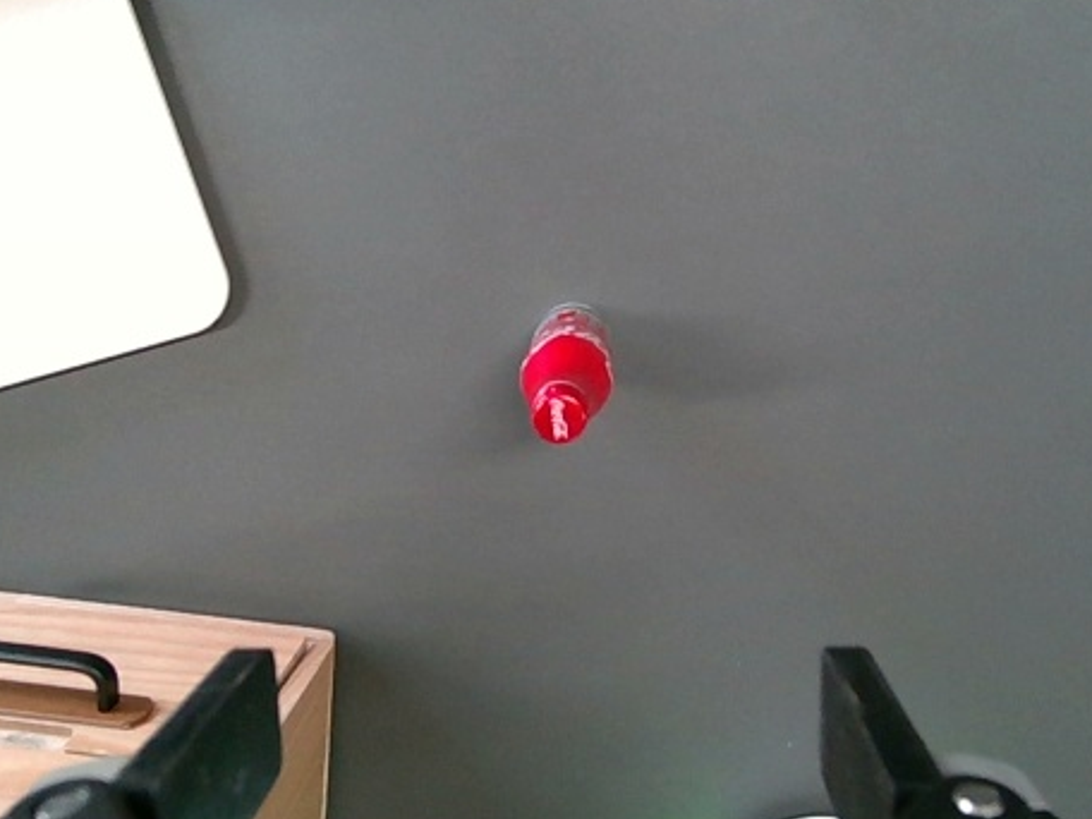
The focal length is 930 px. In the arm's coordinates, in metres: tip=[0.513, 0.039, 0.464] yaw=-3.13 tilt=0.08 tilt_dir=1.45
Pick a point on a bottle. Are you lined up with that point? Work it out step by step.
Bottle: pixel (568, 365)
Spot straight below the gripper: (592, 289)
Gap right in the image ~ -0.010 m
Gap up in the image ~ -0.023 m
Image right, in the arm's axes = (cos(yaw), sin(yaw)) = (cos(-3.13), sin(-3.13)) = (-1.000, -0.012)
Image up, in the arm's axes = (-sin(yaw), cos(yaw)) = (0.012, -1.000)
Move = gap right * image right + gap up * image up = -0.010 * (-1.000, -0.012) + (-0.023) * (0.012, -1.000) = (0.010, 0.023) m
Goal = tip + move = (0.513, 0.039) + (0.010, 0.023) = (0.523, 0.062) m
Length of the move = sqrt(0.010**2 + 0.023**2) = 0.025 m
Lined up (within 0.02 m)? 0.025 >= 0.02, so no
